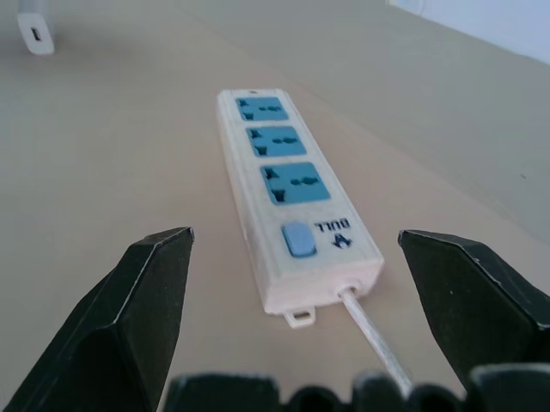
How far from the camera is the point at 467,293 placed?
0.07 meters

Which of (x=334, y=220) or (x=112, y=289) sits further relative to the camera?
(x=334, y=220)

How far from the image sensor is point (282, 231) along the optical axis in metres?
0.17

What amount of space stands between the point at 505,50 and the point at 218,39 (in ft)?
1.40

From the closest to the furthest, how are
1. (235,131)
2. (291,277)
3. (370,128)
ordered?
(291,277) → (235,131) → (370,128)

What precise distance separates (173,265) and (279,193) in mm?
110

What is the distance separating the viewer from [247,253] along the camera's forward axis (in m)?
0.20

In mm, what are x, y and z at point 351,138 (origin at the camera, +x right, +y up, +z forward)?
(71, 59, 298)

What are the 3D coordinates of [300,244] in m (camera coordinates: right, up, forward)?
(0.014, -0.018, 0.159)

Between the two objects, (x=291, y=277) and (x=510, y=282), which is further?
(x=291, y=277)

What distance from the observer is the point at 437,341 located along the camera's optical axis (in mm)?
84

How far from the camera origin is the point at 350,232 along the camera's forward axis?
171 mm

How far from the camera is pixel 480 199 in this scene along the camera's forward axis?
0.26m

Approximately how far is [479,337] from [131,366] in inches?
2.71

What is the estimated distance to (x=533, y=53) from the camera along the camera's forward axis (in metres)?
0.47

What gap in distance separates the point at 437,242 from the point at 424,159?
231mm

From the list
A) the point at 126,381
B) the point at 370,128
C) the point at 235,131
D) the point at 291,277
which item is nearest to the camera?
the point at 126,381

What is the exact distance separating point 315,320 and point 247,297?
1.49 inches

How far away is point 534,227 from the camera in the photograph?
0.25 m

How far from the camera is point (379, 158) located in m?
0.28

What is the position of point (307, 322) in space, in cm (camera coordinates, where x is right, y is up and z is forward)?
(1.9, -6.0, 17.5)

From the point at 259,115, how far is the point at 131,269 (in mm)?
191

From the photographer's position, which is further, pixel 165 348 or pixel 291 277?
pixel 291 277
